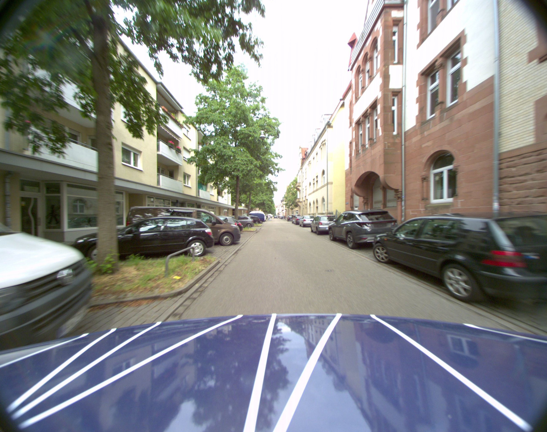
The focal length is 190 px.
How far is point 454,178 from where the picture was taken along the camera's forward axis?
9357mm

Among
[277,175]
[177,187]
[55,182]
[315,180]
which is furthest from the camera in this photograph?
[315,180]

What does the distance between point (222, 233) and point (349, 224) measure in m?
5.92

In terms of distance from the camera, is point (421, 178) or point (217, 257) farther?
point (421, 178)

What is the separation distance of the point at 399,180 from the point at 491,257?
26.3 ft

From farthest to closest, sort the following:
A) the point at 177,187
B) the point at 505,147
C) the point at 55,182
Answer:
1. the point at 177,187
2. the point at 55,182
3. the point at 505,147

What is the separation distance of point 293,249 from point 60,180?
10.3 m

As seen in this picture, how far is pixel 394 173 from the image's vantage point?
31.7 feet

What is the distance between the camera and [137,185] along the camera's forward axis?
1147 centimetres

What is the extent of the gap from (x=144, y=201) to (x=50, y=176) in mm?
7200

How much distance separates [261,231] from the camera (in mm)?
19009

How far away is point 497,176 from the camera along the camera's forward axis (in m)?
5.55

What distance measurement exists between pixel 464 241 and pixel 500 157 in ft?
15.1

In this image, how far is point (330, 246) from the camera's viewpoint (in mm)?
9491

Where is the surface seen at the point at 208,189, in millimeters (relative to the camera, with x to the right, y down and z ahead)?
(-9637, -4145, 28135)

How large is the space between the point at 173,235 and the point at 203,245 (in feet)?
3.63

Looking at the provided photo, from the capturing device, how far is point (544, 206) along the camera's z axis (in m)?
4.66

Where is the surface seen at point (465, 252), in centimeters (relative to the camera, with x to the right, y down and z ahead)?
(302, 54, 305)

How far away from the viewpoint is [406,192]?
9574 millimetres

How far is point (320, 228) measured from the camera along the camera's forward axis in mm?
13528

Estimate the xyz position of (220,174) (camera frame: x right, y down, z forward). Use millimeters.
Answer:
(-4302, -3451, 15381)

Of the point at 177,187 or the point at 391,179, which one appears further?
the point at 177,187

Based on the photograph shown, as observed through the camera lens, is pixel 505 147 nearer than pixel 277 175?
Yes
